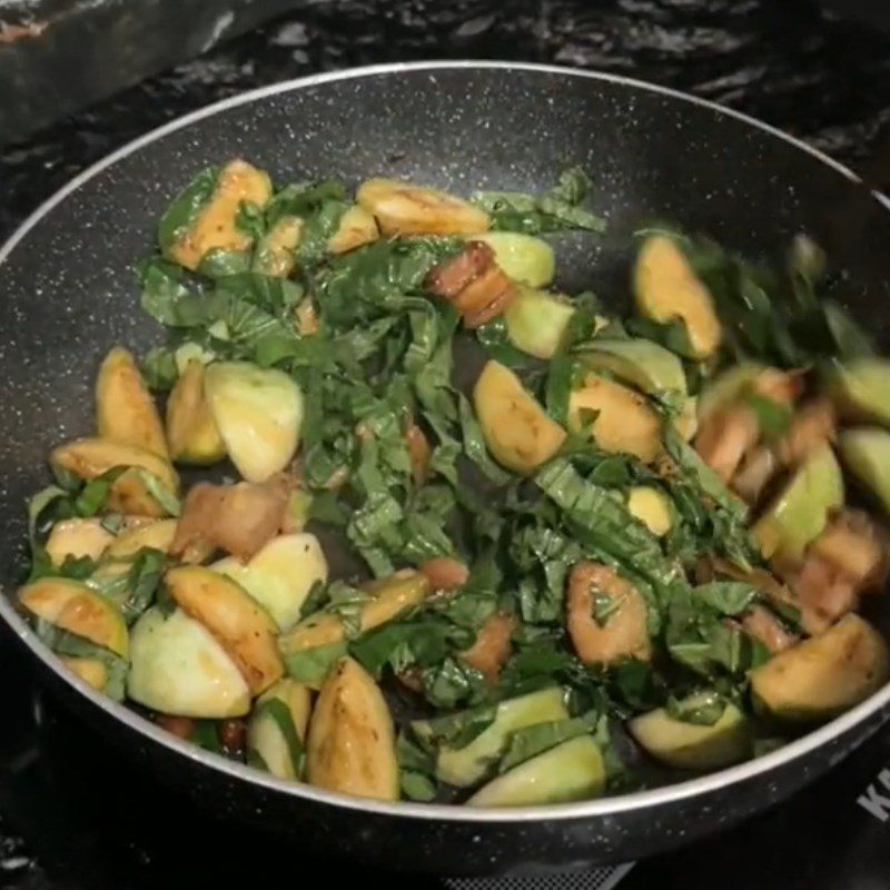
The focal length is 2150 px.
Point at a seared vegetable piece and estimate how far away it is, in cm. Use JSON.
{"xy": [492, 735], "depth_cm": 63.1}
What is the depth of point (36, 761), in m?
0.632
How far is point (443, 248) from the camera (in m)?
0.777
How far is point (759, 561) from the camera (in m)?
0.692
